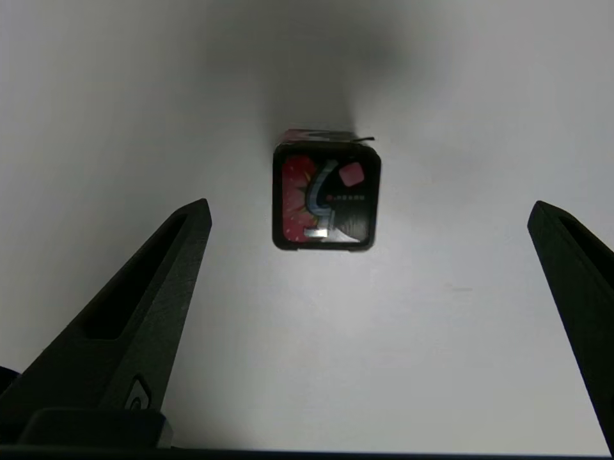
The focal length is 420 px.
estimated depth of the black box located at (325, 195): 16.2 cm.
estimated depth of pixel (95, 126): 23.4 cm.
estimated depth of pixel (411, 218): 25.6 cm.
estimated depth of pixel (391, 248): 26.0 cm.
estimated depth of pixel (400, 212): 25.4 cm.
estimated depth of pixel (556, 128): 24.4 cm.
